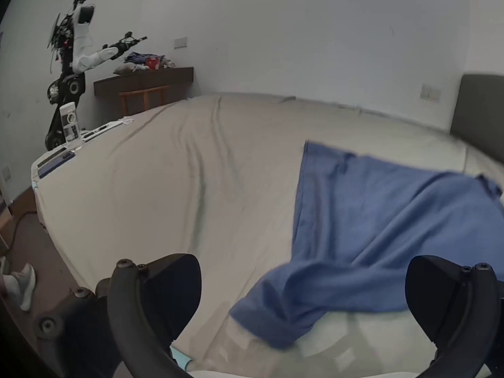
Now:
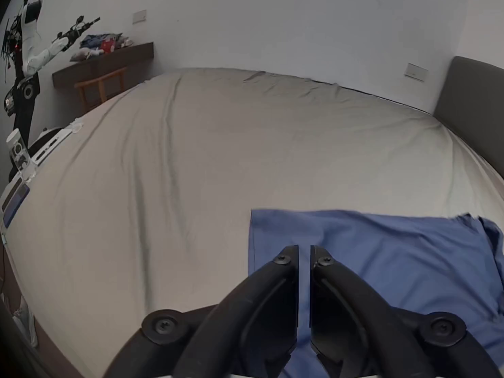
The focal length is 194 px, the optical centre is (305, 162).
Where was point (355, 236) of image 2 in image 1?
[381, 188]
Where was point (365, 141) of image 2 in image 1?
[386, 141]
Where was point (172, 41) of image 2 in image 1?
[211, 67]
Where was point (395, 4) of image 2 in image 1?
[406, 32]
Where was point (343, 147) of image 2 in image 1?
[367, 143]
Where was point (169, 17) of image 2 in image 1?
[209, 46]
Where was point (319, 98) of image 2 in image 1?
[344, 115]
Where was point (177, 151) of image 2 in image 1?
[230, 136]
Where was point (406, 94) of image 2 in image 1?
[424, 113]
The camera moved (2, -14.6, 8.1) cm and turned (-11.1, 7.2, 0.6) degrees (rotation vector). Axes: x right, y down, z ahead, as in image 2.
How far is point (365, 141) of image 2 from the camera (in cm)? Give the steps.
Same point in image 1: (386, 141)
Lens distortion: too large to triangulate
Estimated depth ≈ 60.6 cm
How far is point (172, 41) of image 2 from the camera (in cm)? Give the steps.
Same point in image 1: (211, 67)
Lens distortion: too large to triangulate
Estimated depth ≈ 102.1 cm
